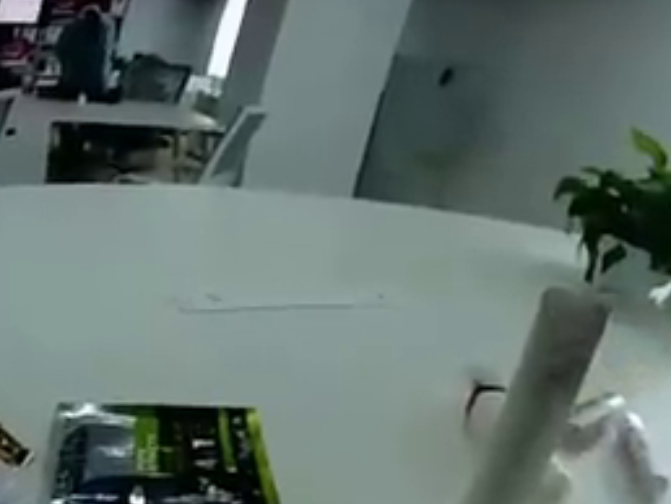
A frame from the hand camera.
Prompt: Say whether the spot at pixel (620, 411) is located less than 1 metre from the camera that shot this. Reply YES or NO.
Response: YES

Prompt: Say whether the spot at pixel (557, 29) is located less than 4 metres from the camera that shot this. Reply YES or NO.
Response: YES

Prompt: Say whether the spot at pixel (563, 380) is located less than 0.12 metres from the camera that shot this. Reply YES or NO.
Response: NO

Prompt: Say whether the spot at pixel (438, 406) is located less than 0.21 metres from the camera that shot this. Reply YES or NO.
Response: NO

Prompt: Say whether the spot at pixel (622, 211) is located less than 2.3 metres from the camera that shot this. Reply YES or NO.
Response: YES

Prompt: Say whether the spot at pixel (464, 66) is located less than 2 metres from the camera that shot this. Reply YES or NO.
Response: NO

